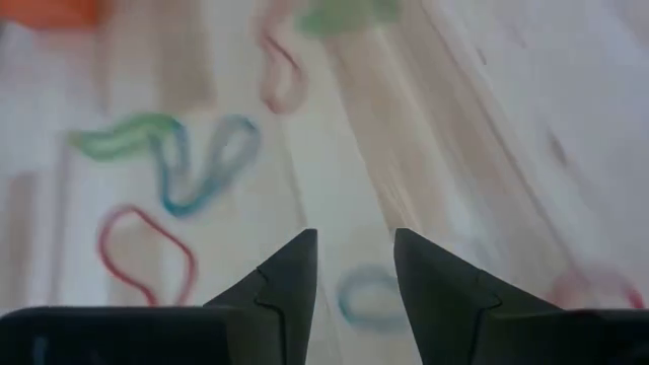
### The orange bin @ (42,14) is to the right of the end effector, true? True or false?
False

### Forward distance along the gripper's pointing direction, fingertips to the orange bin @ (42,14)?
23.1 centimeters

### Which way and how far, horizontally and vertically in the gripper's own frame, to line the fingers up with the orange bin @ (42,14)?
26.4 centimeters to the left, then 9.6 centimeters up

